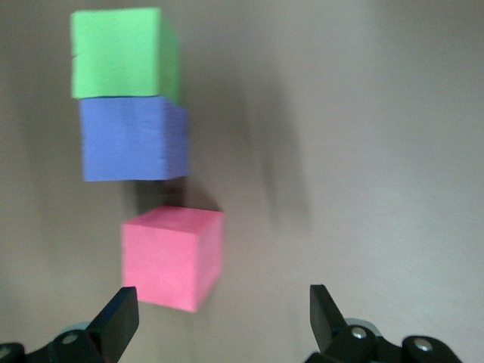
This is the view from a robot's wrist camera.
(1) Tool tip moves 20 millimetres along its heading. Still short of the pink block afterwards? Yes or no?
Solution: Yes.
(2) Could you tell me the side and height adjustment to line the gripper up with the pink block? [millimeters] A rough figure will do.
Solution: Left: 38 millimetres, up: 4 millimetres.
